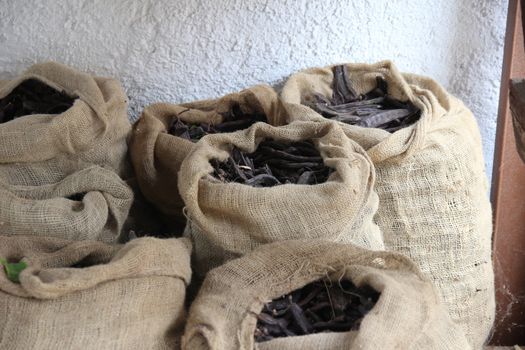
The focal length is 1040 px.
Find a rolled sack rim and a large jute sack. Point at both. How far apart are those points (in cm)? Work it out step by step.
Rolled sack rim: at (280, 191), depth ≈ 242.6 cm
Large jute sack: at (279, 204), depth ≈ 240.5 cm
Gap across the image ≈ 3.0 cm
Depth gap = 242.6 − 240.5 = 2.1 cm
Distance = √(gap across the image² + depth gap²) = √(3.0² + 2.1²) = 3.7 cm
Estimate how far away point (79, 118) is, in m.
2.776
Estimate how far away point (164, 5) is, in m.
3.196
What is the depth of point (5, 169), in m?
2.709
